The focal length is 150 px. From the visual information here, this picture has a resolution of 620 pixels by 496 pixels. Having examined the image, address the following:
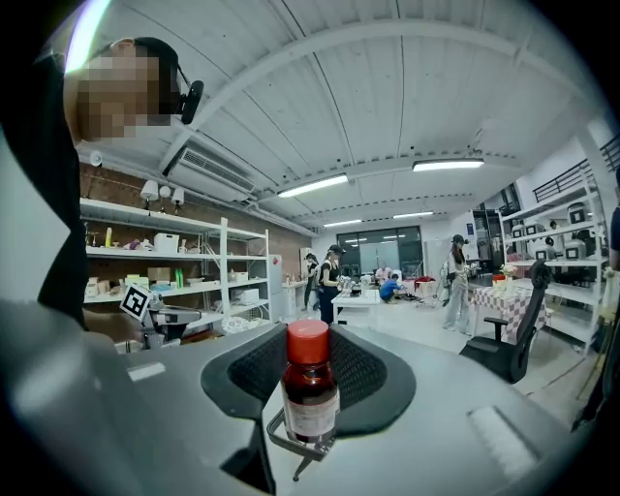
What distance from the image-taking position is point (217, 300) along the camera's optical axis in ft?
7.53

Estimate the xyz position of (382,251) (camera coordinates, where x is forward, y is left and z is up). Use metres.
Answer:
(5.009, -2.650, -0.009)

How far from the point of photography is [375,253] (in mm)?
5116

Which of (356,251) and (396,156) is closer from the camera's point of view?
(396,156)

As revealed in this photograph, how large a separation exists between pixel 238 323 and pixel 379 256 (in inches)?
191.45

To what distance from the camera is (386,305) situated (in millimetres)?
3590

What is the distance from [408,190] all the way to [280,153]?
304.0 centimetres

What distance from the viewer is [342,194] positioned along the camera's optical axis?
335.8 centimetres

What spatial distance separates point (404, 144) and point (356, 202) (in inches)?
88.91

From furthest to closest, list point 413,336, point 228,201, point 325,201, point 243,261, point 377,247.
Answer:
point 377,247, point 325,201, point 243,261, point 228,201, point 413,336

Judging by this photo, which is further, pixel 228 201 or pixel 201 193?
pixel 228 201

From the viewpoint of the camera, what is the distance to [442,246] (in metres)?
3.74

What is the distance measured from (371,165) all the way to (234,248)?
9.897 feet

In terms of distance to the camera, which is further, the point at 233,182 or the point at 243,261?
the point at 243,261

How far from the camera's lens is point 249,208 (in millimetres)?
2989

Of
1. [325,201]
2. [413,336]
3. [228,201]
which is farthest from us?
[325,201]

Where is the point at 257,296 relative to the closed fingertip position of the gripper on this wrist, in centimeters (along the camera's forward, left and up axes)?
(244.0, 95.1, -78.9)

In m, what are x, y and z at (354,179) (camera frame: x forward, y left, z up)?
(2.714, -0.901, 1.442)

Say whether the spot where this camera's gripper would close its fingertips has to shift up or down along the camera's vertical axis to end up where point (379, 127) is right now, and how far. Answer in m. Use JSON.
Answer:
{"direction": "up", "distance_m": 1.622}

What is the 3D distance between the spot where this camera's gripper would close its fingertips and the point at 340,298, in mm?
1942

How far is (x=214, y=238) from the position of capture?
2.45 m

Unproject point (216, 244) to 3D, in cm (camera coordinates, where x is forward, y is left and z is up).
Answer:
(248.1, 174.0, 12.3)

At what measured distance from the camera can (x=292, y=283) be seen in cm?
410.4

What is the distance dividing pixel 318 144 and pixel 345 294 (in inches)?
87.07

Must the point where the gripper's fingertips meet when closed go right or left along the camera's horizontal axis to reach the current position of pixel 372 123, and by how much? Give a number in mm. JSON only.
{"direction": "right", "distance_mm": 780}

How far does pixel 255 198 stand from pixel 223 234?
4.214ft

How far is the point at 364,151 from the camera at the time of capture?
74.90 inches
